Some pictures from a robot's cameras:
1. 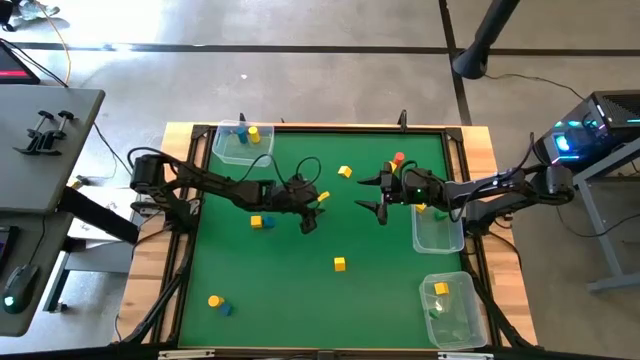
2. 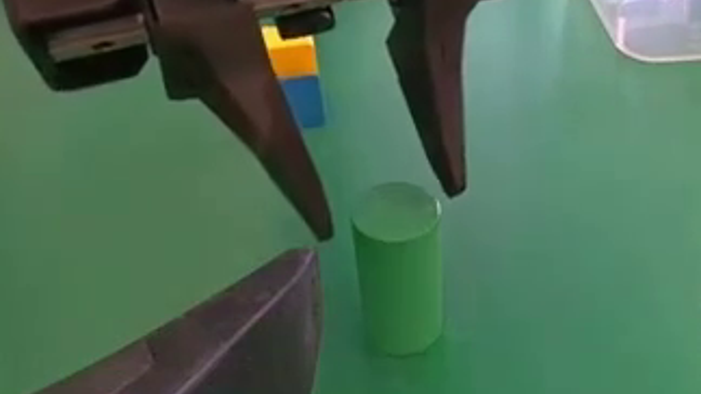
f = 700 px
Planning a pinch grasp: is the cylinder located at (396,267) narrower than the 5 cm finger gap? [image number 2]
yep
